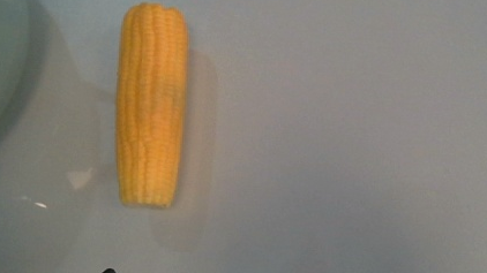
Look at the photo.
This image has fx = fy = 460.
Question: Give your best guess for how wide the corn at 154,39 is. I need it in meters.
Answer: ~0.047 m

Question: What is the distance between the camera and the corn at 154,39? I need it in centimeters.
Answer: ~32.7 cm

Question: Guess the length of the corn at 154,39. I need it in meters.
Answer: ~0.146 m

